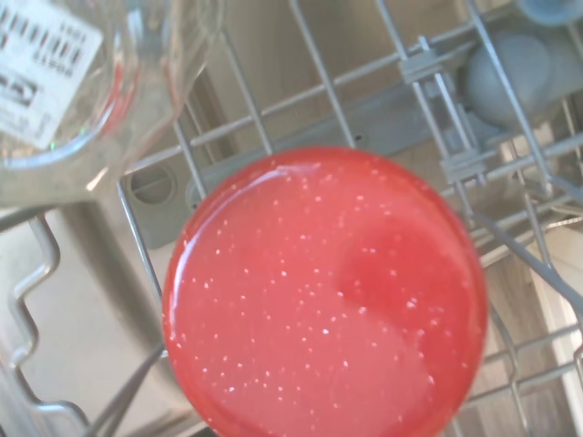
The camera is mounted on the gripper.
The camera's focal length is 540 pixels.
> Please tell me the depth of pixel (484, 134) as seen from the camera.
around 23.3 centimeters
